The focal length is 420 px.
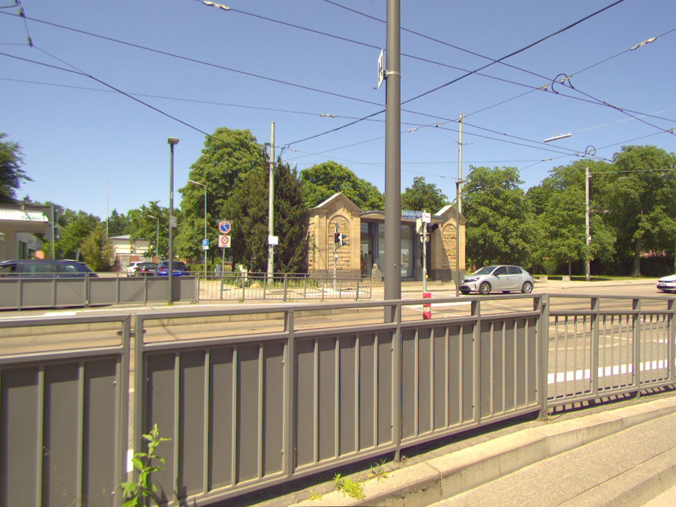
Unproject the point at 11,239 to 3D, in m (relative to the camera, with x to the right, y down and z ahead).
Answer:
(-18.75, -0.79, 24.27)

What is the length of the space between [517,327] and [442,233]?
20.1 meters

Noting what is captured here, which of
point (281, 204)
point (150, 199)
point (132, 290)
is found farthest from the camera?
point (150, 199)

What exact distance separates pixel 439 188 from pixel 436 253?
557 inches

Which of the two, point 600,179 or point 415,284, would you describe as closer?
point 415,284

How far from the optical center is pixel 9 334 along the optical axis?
26.8 feet

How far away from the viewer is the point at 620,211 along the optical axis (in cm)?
4519

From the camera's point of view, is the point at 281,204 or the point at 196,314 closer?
the point at 196,314

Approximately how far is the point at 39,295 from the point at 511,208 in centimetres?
3087

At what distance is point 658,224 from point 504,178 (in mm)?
20670

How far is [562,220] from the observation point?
39.8 metres

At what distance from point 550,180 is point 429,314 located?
47710 millimetres

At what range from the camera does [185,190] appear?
123 ft

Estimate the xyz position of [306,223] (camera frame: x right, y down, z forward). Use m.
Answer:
(-1.86, -1.74, 25.01)

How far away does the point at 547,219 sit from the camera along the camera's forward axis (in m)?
43.1

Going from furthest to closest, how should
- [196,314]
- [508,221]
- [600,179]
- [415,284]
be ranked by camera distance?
[600,179] > [508,221] > [415,284] > [196,314]

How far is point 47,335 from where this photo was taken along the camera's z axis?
27.0 feet

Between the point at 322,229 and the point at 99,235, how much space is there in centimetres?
5359

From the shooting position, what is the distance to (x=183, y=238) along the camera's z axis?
121 feet

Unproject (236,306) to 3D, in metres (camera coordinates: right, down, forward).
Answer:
(-2.57, 1.30, 10.57)

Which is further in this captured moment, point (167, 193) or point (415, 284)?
point (415, 284)

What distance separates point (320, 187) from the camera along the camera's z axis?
4294cm

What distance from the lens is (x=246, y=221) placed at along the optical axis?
76.3 ft
